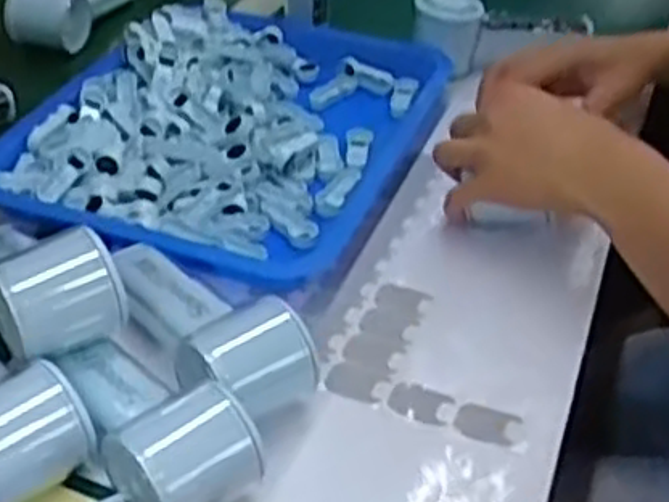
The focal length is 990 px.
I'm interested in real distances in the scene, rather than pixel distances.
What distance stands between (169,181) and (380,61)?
27.6 cm

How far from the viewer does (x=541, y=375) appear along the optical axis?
1.884 feet

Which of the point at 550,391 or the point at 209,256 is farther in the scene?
the point at 209,256

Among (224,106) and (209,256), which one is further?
(224,106)

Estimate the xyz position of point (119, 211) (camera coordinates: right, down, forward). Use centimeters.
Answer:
(-13.7, -2.5, 62.9)

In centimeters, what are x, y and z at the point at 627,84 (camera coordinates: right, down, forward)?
(21.1, -12.0, 73.7)

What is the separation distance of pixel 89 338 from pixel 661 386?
51.1cm

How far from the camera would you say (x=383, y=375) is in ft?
1.841

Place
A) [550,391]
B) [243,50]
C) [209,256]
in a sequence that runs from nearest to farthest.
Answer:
1. [550,391]
2. [209,256]
3. [243,50]

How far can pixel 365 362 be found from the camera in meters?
0.568

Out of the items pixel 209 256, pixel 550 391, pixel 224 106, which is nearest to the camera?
pixel 550 391

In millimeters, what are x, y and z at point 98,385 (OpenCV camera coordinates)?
(-118, 68, 492)

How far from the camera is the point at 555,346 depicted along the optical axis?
0.599m

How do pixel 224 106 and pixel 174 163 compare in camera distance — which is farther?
pixel 224 106

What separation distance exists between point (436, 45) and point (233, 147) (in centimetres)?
22.7

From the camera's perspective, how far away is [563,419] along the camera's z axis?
1.753 feet

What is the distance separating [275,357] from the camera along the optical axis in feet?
1.677

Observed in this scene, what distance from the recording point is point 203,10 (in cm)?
86.3

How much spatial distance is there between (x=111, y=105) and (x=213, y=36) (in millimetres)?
139

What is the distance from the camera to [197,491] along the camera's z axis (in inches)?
17.88

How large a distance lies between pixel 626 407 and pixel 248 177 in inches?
16.23

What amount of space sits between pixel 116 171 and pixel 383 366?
0.746 ft

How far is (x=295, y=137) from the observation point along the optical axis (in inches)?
28.10
